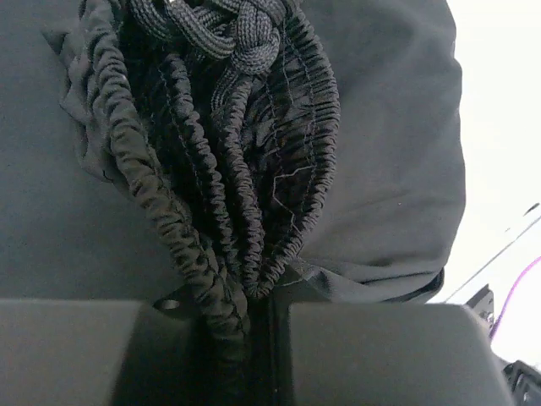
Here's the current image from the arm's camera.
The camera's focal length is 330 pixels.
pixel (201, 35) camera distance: 4 inches
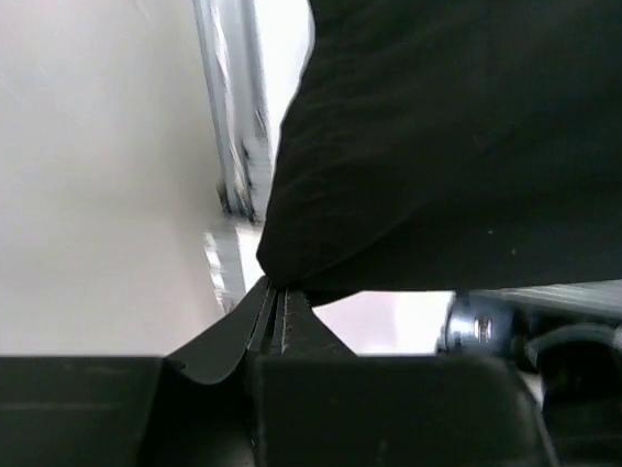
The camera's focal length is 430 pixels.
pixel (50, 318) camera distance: 9 inches
